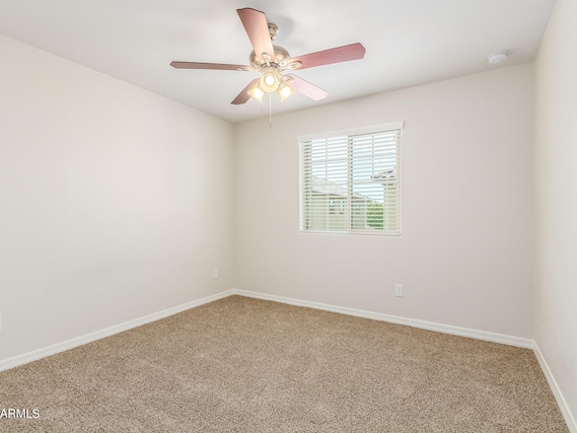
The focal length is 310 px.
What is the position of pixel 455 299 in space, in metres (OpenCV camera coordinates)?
(1.60, 0.80, 2.94)

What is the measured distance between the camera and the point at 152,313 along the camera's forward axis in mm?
3373

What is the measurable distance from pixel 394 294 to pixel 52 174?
3350 mm

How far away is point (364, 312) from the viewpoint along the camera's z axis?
3436 millimetres

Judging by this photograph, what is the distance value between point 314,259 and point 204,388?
2064 millimetres

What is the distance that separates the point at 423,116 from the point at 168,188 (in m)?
2.85

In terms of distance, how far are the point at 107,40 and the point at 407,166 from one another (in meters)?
2.84

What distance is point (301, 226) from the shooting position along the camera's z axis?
3933mm

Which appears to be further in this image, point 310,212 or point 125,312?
point 310,212

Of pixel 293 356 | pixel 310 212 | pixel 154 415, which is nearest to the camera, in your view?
pixel 154 415

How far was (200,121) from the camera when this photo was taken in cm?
394

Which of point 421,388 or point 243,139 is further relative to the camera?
point 243,139

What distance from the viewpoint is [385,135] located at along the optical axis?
333 centimetres

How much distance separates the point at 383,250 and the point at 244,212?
199 centimetres

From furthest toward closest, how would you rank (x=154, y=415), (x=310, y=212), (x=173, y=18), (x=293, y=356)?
(x=310, y=212), (x=293, y=356), (x=173, y=18), (x=154, y=415)

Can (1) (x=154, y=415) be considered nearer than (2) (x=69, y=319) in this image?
Yes

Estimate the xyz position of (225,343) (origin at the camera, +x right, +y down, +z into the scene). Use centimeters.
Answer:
(-56, 112, 275)

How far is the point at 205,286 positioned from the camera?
13.2ft

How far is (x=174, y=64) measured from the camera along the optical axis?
2.11 metres

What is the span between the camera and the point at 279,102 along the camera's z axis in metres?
3.62

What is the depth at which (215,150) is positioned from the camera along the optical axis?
4172 millimetres

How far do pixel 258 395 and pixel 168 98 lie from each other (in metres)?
3.15

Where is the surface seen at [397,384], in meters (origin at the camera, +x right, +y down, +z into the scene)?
(0.72, 1.12, 2.05)
